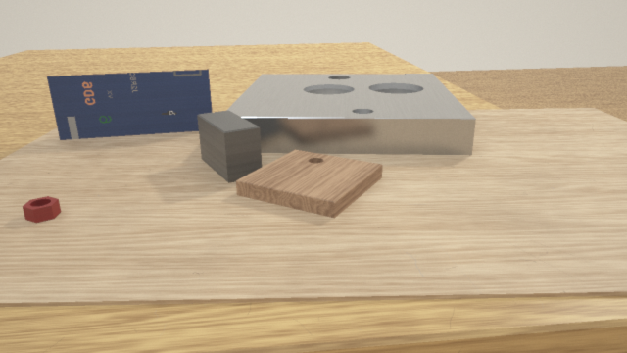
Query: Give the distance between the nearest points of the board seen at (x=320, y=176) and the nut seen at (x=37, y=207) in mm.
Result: ~102 mm.
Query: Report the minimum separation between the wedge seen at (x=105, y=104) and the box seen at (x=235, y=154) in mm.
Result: ~76 mm.
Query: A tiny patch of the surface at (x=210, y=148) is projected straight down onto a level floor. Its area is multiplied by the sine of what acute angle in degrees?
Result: ~0°.
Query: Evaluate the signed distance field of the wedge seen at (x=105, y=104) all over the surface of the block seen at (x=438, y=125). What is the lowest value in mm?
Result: ~23 mm.
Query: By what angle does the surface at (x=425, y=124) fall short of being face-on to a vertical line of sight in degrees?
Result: ~89°.
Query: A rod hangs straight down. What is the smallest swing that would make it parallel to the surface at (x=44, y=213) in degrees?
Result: ~1°.
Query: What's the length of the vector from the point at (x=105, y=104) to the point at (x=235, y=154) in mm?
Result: ~169 mm.
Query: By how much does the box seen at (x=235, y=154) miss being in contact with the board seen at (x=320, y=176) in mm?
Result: ~4 mm.
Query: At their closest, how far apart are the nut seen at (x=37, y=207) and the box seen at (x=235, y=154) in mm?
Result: ~100 mm.
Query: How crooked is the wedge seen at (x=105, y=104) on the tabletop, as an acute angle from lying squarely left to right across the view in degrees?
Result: ~12°.
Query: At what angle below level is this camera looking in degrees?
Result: ~21°.
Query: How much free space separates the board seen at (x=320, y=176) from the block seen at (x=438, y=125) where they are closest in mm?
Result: ~20 mm.
